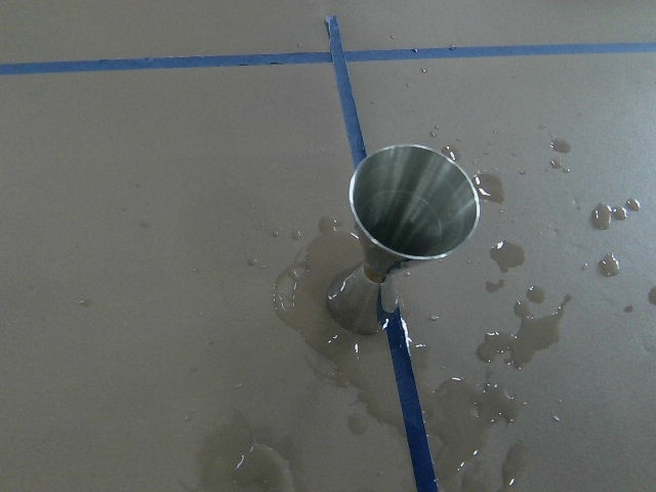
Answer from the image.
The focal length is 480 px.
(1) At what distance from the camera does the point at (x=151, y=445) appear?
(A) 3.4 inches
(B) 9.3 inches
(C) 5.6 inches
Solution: (B)
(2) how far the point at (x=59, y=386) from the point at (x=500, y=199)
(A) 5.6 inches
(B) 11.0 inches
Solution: (B)
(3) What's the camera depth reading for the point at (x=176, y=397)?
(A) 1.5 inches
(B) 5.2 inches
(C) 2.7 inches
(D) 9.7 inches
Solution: (D)
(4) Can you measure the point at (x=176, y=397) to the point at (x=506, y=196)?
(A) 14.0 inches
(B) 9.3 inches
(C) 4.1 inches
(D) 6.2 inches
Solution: (B)
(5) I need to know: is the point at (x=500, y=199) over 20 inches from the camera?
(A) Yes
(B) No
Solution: (B)
